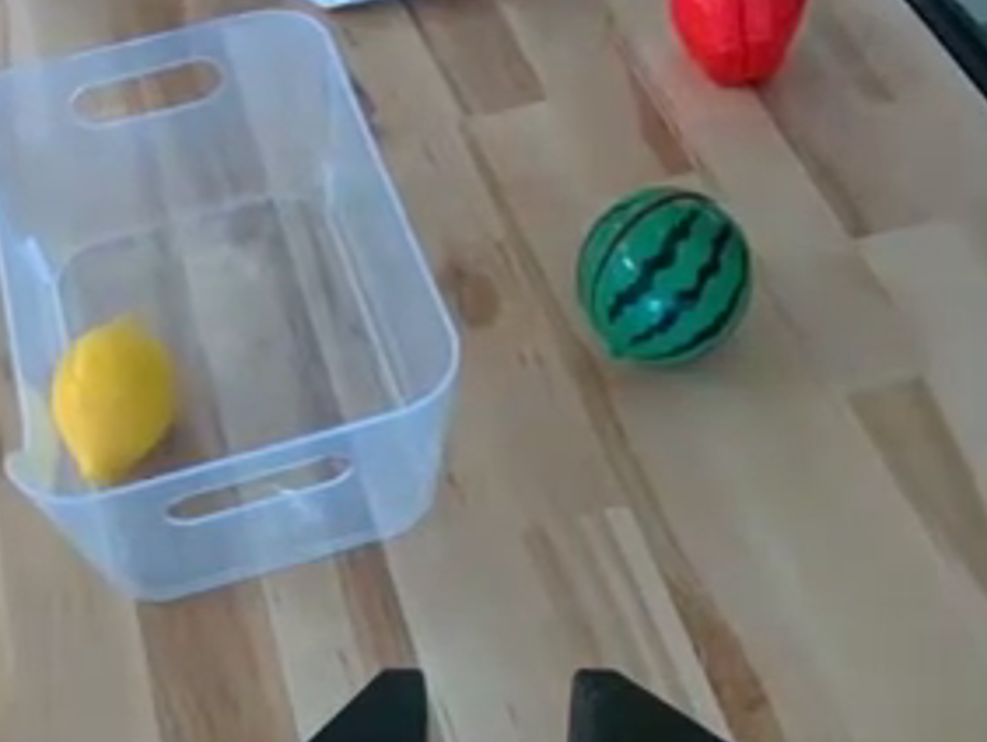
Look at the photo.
Q1. Suppose the frame were flipped horizontally; would the striped watermelon then be leftward of the lemon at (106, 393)?
A1. yes

Q2. Sweeping upward from the bottom border of the picture, would the lemon be reached before the striped watermelon?
A2. yes

Q3. Hooking the striped watermelon and towing it leftward across the picture would take it which way, toward the centre or away from the centre?
A3. toward the centre

Q4. If you pan a magnifier downward starting at the photo's top edge, which of the lemon or the striped watermelon does it pass over first?
A4. the striped watermelon

